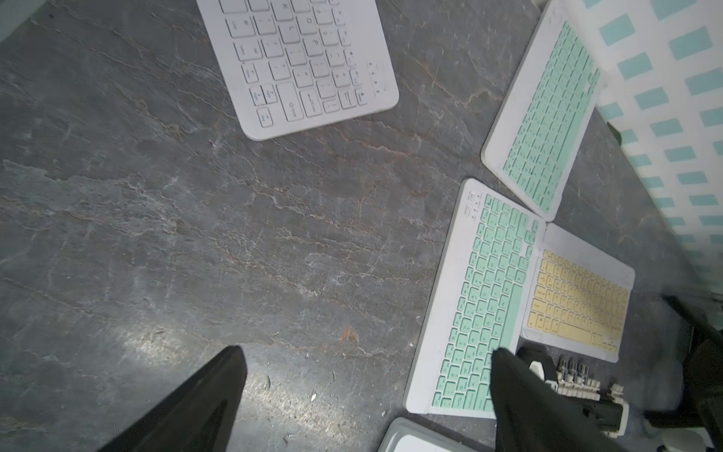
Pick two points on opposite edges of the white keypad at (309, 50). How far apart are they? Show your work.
True size ≈ 15.0 cm
Opposite edges: (221, 72), (383, 32)
Size in pixels = sqrt((383 - 221)^2 + (72 - 32)^2) = 167 px
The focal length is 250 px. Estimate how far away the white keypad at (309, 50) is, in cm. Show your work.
Distance = focal length * true size / size in pixels = 250 * 15.0 / 167 = 22.5 cm
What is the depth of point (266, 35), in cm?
20.6
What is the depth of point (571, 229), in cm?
36.8
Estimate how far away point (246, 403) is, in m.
0.207
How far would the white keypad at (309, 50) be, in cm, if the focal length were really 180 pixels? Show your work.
Distance = focal length * true size / size in pixels = 180 * 15.0 / 167 = 16.2 cm
